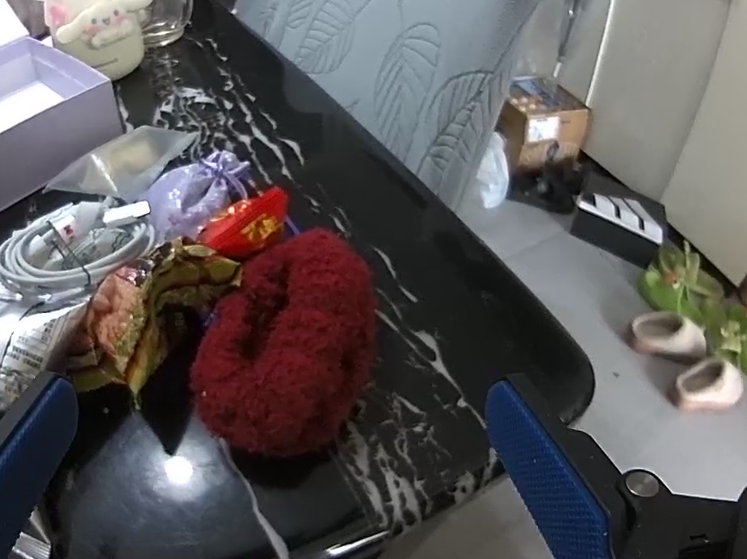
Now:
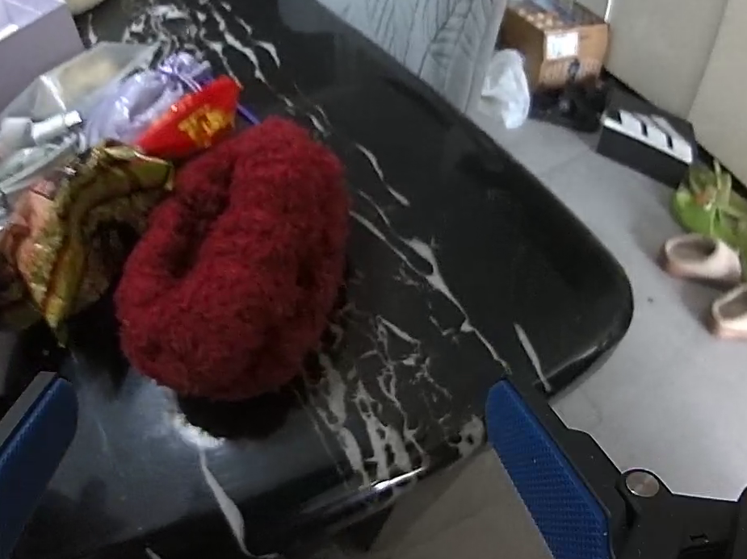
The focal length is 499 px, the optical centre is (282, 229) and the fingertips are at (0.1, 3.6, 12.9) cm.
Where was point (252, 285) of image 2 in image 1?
[313, 370]
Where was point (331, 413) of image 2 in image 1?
[357, 468]
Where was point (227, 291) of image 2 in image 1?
[295, 374]
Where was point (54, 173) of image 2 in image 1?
[134, 261]
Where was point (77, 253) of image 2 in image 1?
[154, 331]
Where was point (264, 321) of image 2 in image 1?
[318, 397]
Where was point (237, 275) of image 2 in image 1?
[302, 362]
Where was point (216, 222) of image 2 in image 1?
[278, 316]
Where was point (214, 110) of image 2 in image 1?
[269, 217]
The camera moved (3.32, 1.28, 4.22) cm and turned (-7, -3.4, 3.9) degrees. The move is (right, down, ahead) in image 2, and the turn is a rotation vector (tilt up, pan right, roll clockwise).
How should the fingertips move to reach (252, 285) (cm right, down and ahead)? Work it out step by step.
Same point in image 1: (313, 370)
Lens distortion: small
Corrected for the turn = (313, 370) rotated by (7, 3.4, -3.9) degrees = (349, 303)
Disparity in x = 349 - 252 = 97 px
Pixels from centre = 349 - 282 = 67 px
Depth = (focal length * move right - pixels from centre * move ahead) / disparity = (499 * 3.32 - 67 * 4.22) / 97 = (1656.68 - 282.74) / 97 = 1373.94 / 97 = 14.2 cm
Right of the camera = (x - centre x) * depth / focal length = (252 - 282) * 14.2 / 499 = -0.9 cm
Down from the camera = (y - centre y) * depth / focal length = (285 - 229) * 14.2 / 499 = 1.6 cm
Offset = (right, down, depth) - fingertips = (-0.9, 1.6, 14.2) - (0.1, 3.6, 12.9) = (-1.0, -2.0, 1.3) cm
Between the fingers? no
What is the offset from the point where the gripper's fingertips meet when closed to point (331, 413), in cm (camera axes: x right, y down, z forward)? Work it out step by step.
Same point in image 1: (357, 468)
Lens distortion: too large to triangulate
Depth ≈ 15.8 cm
Right of the camera ≈ 1.6 cm
Down from the camera ≈ 6.1 cm
Offset = (right, down, depth) - fingertips = (1.6, 6.1, 15.8) - (0.1, 3.6, 12.9) = (1.5, 2.5, 2.9) cm
Between the fingers? no
